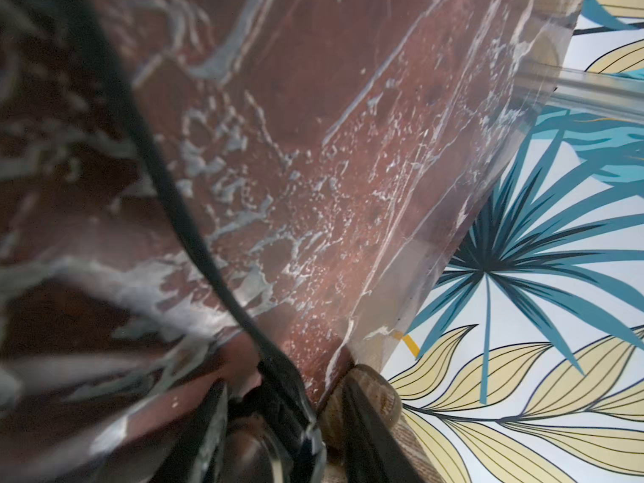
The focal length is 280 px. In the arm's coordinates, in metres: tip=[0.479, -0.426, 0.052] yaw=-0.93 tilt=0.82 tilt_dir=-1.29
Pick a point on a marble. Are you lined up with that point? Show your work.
Marble: pixel (339, 104)
Spot straight below the gripper: (242, 342)
Offset right in the picture ≈ 0.045 m
Offset up in the picture ≈ 0.072 m
Picture right, in the arm's axes = (cos(yaw), sin(yaw)) = (cos(-0.93), sin(-0.93)) = (0.598, -0.802)
Picture up, in the arm's axes = (-sin(yaw), cos(yaw)) = (0.802, 0.598)
Move = offset right × picture right + offset up × picture up = 0.045 × (0.598, -0.802) + 0.072 × (0.802, 0.598) = (0.085, 0.007) m
Goal = tip + move = (0.479, -0.426) + (0.085, 0.007) = (0.564, -0.419) m
Length of the move = √(0.085² + 0.007²) = 0.085 m
Lined up (within 0.02 m)? 0.085 ≥ 0.02, so no
